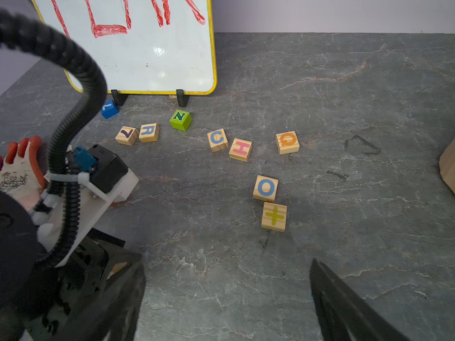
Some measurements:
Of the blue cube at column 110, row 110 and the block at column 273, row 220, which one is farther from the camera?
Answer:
the blue cube
